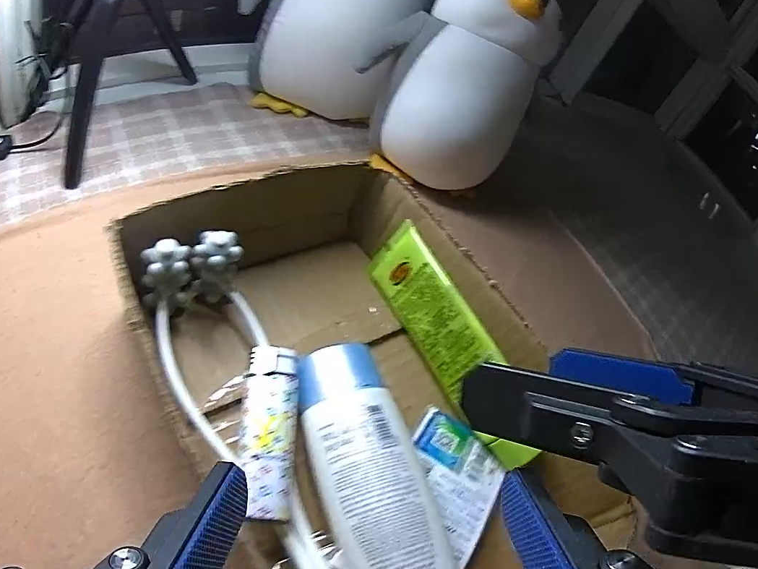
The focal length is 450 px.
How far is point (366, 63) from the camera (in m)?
0.350
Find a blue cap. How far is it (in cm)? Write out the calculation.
Position in the image: (342, 368)
Edges: (298, 384), (374, 360)
Apparent size = √((374 − 298)² + (384 − 360)²) = 80 px
Physical size ≈ 4.3 cm
Distance = focal length × physical size ÷ apparent size = 450 × 4.3 ÷ 80 = 24.2 cm
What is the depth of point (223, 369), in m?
0.249
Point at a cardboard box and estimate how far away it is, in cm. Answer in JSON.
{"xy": [309, 228], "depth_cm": 30.2}
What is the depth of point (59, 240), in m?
0.251
